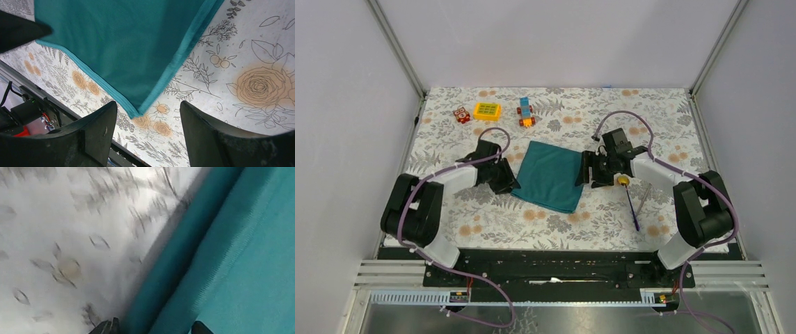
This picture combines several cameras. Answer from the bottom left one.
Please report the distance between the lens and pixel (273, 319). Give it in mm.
196mm
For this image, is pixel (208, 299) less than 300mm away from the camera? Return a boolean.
True
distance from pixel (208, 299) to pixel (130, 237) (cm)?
4.5cm
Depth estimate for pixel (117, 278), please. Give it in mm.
139mm
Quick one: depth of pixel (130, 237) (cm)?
13.3cm
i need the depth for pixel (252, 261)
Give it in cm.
16.6cm
